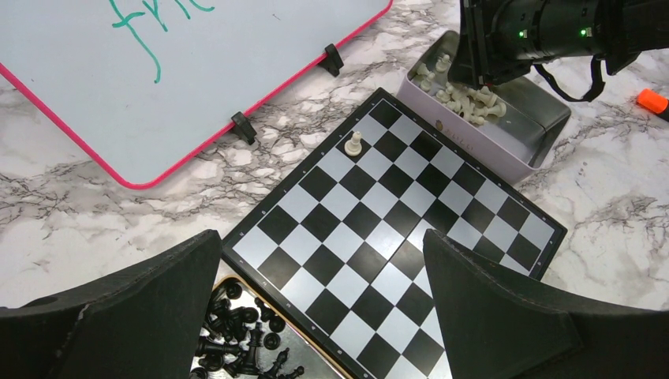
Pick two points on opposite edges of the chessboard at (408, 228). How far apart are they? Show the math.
True span ≈ 27.7 cm
Edges: (309, 339), (472, 158)
Apparent span = sqrt((472 - 309)^2 + (339 - 158)^2) = 244 px
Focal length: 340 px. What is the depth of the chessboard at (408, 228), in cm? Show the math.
Distance from the camera = focal length * true span / apparent span = 340 * 27.7 / 244 = 38.6 cm
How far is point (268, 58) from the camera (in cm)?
38.5
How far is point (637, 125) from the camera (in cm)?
48.8
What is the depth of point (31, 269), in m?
0.329
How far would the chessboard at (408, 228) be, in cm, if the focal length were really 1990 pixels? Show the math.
Distance from the camera = focal length * true span / apparent span = 1990 * 27.7 / 244 = 225.9 cm
